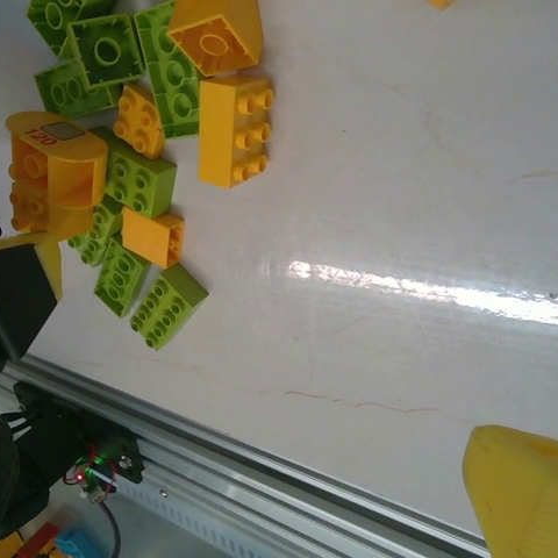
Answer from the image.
### When the lime green brick at (176, 295) is dragged toward the photo's centre, which side of it trails, right or left?
left

### If the only one of the lime green brick at (176, 295) and the orange lego at (235, 101) left unmoved is the one nearest the lens, is the lime green brick at (176, 295) left unmoved?
no

### Is the strip of image to the left of the lime green brick at (176, 295) narrower than the strip to its right?
yes

### Which of the orange-yellow brick at (155, 238) or the orange lego at (235, 101) would a wiper moving upward from the image's bottom border reach sooner?
the orange-yellow brick

### If a flash went off at the camera, which object would its light reach last, the orange lego at (235, 101) or the lime green brick at (176, 295)?
the lime green brick

### Suppose the lens faces south horizontally: is the orange-yellow brick at (155, 238) more to the west or east of the image centre?
east

